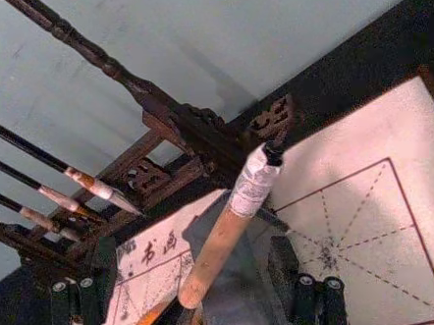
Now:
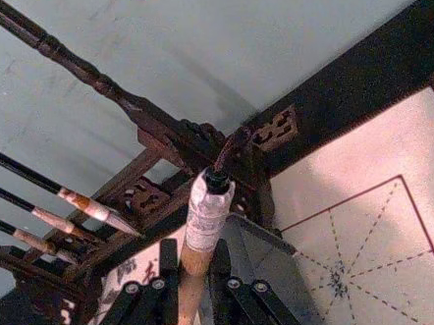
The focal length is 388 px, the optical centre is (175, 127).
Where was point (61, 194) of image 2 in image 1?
[67, 173]
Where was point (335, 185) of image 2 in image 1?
[327, 167]
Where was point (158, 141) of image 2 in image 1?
[162, 123]
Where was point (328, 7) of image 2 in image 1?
[326, 0]
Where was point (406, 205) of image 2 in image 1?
[393, 185]
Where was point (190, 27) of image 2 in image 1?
[194, 16]
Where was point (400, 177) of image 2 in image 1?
[388, 159]
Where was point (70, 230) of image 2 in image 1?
[74, 208]
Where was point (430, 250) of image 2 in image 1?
[412, 225]
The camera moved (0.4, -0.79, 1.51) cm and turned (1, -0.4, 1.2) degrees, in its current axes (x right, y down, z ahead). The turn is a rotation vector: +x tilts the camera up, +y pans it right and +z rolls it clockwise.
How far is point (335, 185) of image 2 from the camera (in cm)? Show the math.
In image 1: (327, 167)
Lens distortion: small
With the camera's turn undone = (327, 167) rotated by (-1, 0.4, -1.2) degrees = (331, 171)
Disparity in y = 171 - 185 = -14 px
Pixels from centre = 171 - 127 = 44 px
Depth = (focal length * move down - pixels from centre * move ahead) / disparity = (388 * (-0.79) - 44 * 1.51) / (-14) = (-306.52 - 66.44) / (-14) = -372.96 / (-14) = 26.6 cm
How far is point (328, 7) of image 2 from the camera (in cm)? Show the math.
In image 1: (326, 0)
Lens distortion: small
With the camera's turn undone = (326, 0) rotated by (-1, 0.4, -1.2) degrees = (326, 4)
Disparity in y = 4 - 7 = -3 px, too small to triangulate
Estimated depth: about 32.0 cm
